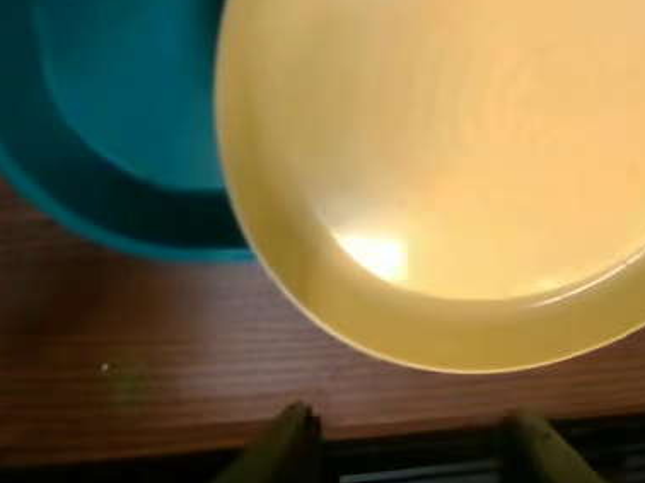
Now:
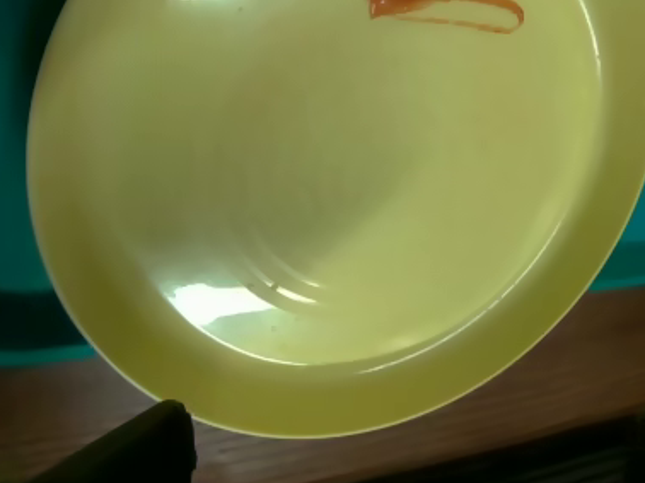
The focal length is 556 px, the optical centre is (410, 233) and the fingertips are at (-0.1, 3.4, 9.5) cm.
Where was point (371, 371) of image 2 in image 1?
[502, 312]
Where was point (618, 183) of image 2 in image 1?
out of view
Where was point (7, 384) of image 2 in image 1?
[155, 280]
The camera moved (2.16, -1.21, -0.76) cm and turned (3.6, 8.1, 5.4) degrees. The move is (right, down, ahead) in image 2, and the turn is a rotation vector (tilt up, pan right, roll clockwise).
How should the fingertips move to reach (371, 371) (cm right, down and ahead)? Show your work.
Same point in image 1: (502, 312)
Lens distortion: small
Without the rotation = (502, 312) rotated by (-3.6, -8.1, -5.4) degrees = (432, 341)
Disparity in x = 432 - 371 = 61 px
Pixels from centre = 432 - 410 = 22 px
Depth = (focal length * move right - pixels from centre * move ahead) / disparity = (556 * 2.16 - 22 * (-0.76)) / 61 = (1200.96 - (-16.72)) / 61 = 1217.68 / 61 = 20.0 cm
Right of the camera = (x - centre x) * depth / focal length = (371 - 410) * 20.0 / 556 = -1.4 cm
Down from the camera = (y - centre y) * depth / focal length = (371 - 233) * 20.0 / 556 = 5.0 cm
Offset = (right, down, depth) - fingertips = (-1.4, 5.0, 20.0) - (-0.1, 3.4, 9.5) = (-1.3, 1.6, 10.5) cm
If I closed now, would that point be between the fingertips? no
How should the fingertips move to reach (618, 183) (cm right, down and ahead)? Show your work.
Same point in image 1: out of view, so can't triangulate
Depth ~ 20.1 cm
Right of the camera = (x - centre x) * depth / focal length = (618 - 410) * 20.1 / 556 = 7.5 cm
Down from the camera = (y - centre y) * depth / focal length = (183 - 233) * 20.1 / 556 = -1.8 cm
Offset = (right, down, depth) - fingertips = (7.5, -1.8, 20.1) - (-0.1, 3.4, 9.5) = (7.6, -5.2, 10.6) cm
If I closed now, would that point be between the fingertips? no
